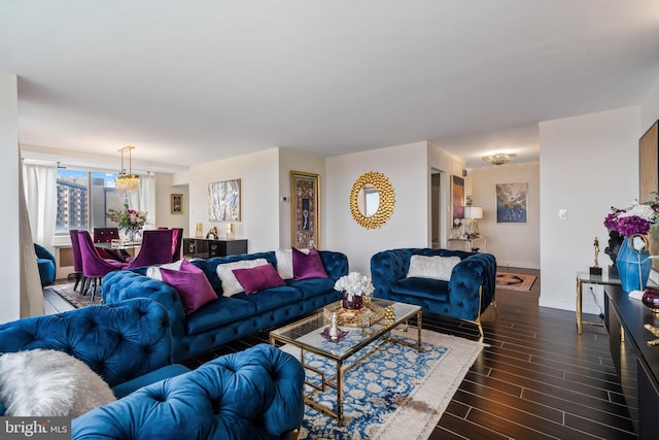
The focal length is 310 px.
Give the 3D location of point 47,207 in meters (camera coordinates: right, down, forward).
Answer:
(-5.67, -0.25, 6.28)

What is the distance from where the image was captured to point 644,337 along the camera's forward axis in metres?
1.56

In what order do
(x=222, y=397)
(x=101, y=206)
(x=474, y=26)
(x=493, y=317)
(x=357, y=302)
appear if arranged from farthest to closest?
(x=101, y=206)
(x=493, y=317)
(x=357, y=302)
(x=474, y=26)
(x=222, y=397)

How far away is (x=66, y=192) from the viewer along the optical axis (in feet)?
22.1

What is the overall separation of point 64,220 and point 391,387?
7.68 meters

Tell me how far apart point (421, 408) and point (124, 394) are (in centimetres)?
167

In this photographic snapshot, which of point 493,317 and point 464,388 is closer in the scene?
point 464,388

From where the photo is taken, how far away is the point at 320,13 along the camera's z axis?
6.19 feet

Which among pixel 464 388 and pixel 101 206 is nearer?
pixel 464 388

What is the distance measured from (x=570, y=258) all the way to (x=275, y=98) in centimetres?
406

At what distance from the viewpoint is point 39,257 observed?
18.3ft

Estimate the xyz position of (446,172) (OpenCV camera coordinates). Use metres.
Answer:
(2.19, -0.89, 5.85)

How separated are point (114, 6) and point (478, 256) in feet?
12.8

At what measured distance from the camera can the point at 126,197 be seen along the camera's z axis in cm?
751

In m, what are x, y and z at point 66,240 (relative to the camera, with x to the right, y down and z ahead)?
(-5.53, 0.43, 6.55)

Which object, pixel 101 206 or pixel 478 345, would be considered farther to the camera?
pixel 101 206

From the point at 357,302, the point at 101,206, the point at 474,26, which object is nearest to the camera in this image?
the point at 474,26

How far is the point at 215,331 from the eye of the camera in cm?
271

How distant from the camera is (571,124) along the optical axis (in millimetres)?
3912

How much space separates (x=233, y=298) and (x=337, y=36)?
2459 mm

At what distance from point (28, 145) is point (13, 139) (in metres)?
3.39

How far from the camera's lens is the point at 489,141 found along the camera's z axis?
16.8 feet

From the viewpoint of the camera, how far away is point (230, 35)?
2.11 m
